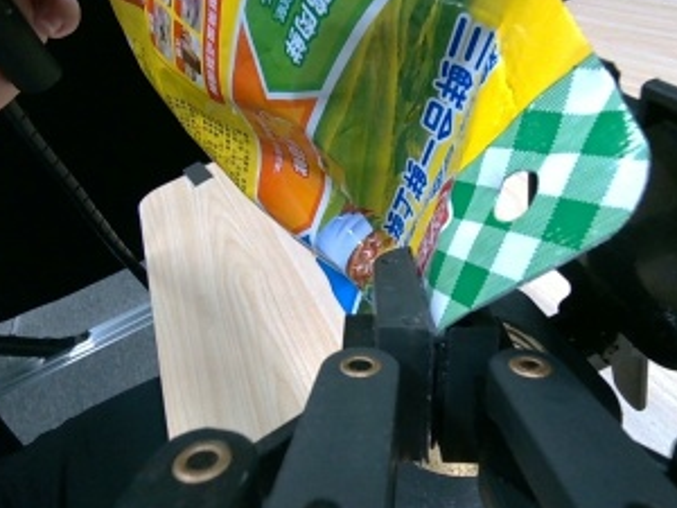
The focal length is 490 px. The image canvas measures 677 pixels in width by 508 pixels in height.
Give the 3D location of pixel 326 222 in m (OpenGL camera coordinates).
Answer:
(-0.004, 0.011, -0.172)

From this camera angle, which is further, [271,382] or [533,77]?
[271,382]

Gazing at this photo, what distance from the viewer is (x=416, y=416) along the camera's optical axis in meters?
0.082

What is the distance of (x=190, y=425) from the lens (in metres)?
0.278

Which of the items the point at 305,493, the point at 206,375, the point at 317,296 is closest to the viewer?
the point at 305,493

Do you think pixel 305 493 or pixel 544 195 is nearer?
pixel 305 493

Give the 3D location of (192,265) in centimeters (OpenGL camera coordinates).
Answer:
(-11.4, -0.9, -39.5)

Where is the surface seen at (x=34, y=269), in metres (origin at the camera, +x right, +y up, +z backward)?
(-0.796, -0.042, -1.340)

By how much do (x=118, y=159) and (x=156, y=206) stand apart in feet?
2.757

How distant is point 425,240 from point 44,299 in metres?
1.542

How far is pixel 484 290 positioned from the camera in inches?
3.22

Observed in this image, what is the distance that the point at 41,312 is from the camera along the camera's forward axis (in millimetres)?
1539

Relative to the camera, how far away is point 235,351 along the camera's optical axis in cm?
31.0

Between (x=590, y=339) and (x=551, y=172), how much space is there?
9.0 centimetres

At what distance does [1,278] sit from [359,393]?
5.034 ft

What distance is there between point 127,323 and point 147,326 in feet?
0.244

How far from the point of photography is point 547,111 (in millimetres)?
75

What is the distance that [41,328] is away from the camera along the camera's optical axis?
1.481 meters

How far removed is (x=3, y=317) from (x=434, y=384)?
1.619 metres

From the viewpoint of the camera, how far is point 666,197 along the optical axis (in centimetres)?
10.0

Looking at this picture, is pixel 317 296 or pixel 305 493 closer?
pixel 305 493

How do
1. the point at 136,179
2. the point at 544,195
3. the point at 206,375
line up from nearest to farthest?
the point at 544,195 < the point at 206,375 < the point at 136,179

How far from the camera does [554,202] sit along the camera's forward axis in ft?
0.240
